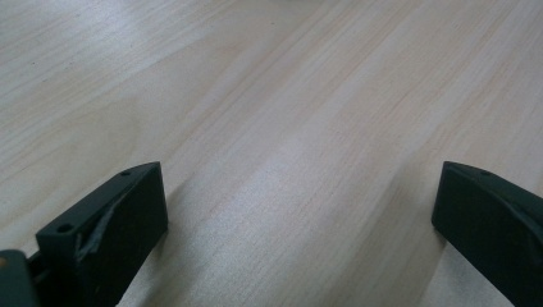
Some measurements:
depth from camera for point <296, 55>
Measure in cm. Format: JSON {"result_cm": 17.4}
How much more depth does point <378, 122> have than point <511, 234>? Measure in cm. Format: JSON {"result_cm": 8.5}
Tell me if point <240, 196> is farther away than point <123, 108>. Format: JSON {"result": false}
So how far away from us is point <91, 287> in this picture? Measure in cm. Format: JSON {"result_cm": 6.2}
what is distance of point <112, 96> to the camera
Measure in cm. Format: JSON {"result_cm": 15.9}
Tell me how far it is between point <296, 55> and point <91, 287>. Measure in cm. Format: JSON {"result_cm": 15.6}
